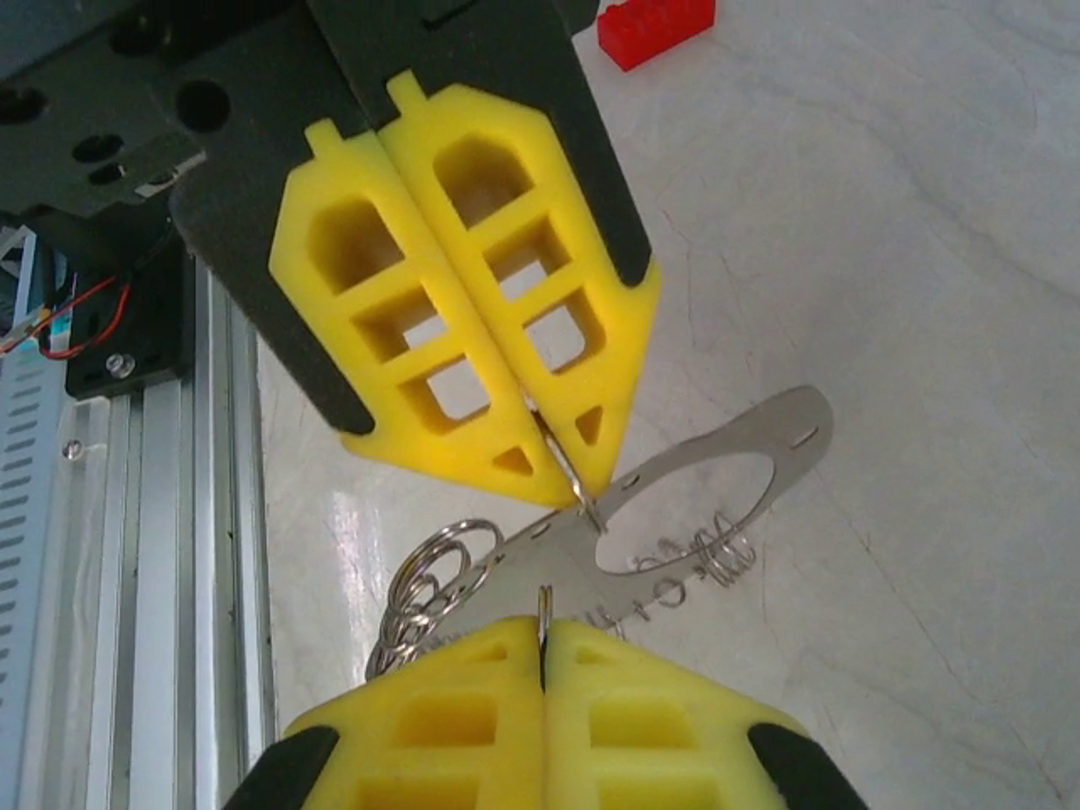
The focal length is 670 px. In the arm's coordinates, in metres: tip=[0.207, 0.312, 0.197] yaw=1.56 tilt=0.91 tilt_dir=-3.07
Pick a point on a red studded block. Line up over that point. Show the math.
Red studded block: at (655, 26)
Spot straight below the gripper: (596, 699)
Offset right in the picture ≈ 0.052 m
Offset up in the picture ≈ 0.355 m
Picture right, in the arm's axes = (cos(yaw), sin(yaw)) = (cos(1.56), sin(1.56)) = (0.011, 1.000)
Picture up, in the arm's axes = (-sin(yaw), cos(yaw)) = (-1.000, 0.011)
Move = offset right * picture right + offset up * picture up = 0.052 * (0.011, 1.000) + 0.355 * (-1.000, 0.011) = (-0.354, 0.056) m
Target = tip + move = (0.207, 0.312) + (-0.354, 0.056) = (-0.147, 0.368) m
Distance to move = sqrt((-0.354)^2 + 0.056^2) = 0.358 m
Lined up already (within 0.02 m)? 0.358 >= 0.02, so no
